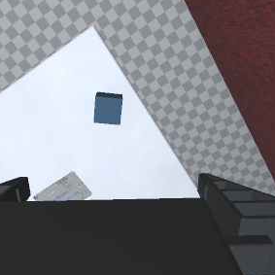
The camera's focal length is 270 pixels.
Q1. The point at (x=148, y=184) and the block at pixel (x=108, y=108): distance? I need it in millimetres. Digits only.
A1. 156

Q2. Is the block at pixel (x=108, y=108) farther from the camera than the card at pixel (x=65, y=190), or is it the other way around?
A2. card

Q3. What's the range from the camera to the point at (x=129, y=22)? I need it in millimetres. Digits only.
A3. 1049

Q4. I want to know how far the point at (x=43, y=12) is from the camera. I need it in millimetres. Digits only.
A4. 1015

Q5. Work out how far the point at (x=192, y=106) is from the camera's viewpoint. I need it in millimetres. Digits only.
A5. 1173

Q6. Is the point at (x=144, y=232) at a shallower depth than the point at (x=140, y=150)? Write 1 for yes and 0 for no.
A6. 1

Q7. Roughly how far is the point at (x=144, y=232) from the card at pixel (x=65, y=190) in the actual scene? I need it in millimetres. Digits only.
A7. 394

